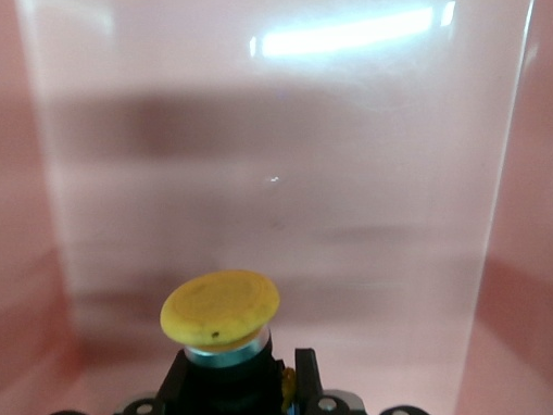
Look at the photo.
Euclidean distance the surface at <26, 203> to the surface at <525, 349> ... 232 millimetres
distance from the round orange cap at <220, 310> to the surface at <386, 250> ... 112 millimetres
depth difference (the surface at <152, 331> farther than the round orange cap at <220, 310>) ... 107 millimetres
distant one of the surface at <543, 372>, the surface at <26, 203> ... The surface at <26, 203>
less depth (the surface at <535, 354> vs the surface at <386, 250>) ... The surface at <535, 354>
